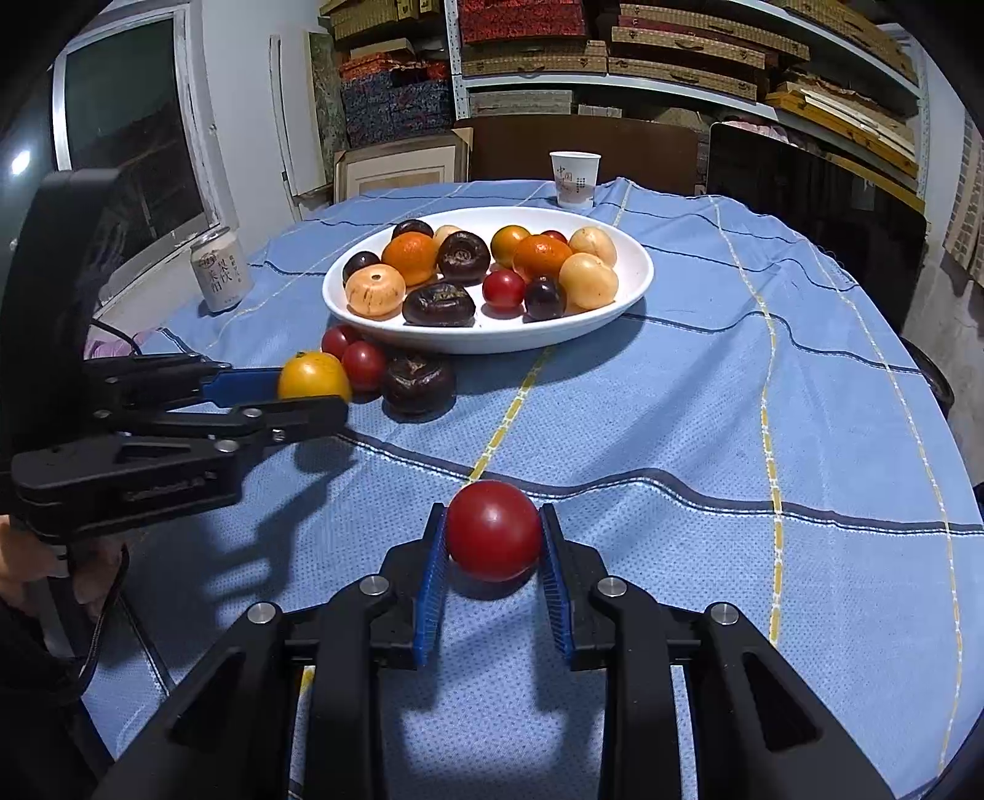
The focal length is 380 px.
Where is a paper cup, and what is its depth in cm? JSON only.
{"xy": [574, 179], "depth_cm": 44.5}
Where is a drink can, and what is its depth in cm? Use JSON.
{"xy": [220, 271], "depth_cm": 31.4}
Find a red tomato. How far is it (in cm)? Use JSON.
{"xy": [494, 531], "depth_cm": 10.7}
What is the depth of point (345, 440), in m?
0.19
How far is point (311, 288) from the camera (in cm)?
34.6
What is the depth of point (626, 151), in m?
1.01
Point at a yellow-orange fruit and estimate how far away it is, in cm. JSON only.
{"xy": [314, 377], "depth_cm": 16.2}
